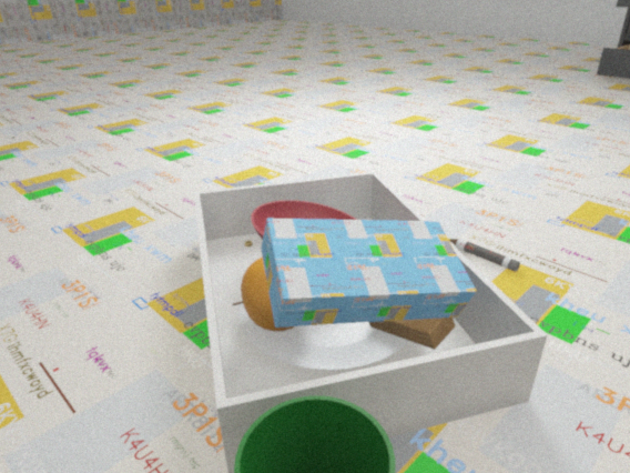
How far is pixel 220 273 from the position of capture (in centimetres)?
59.5

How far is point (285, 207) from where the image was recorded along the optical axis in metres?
0.638

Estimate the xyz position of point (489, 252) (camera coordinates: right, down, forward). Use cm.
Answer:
(22.6, 2.1, 60.6)

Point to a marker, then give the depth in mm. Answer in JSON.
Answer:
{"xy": [486, 254], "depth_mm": 607}

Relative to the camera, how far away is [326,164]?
94.0cm

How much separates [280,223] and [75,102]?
131.1cm

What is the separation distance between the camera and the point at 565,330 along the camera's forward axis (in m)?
0.490

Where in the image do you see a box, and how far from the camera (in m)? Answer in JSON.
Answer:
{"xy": [361, 271], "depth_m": 0.392}

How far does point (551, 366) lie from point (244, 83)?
1.468 m

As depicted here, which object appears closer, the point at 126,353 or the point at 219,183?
the point at 126,353

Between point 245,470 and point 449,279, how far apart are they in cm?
23.1

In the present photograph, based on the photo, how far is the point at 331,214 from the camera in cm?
64.6

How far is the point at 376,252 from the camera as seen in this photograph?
413 millimetres

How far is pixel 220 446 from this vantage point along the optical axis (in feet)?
1.239

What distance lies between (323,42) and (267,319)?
250.1 cm

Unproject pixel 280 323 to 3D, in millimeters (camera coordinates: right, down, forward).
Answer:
(-28, 70, 378)

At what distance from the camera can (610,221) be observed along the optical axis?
2.307 ft

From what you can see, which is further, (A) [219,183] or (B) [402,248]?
(A) [219,183]

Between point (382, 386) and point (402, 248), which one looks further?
point (402, 248)
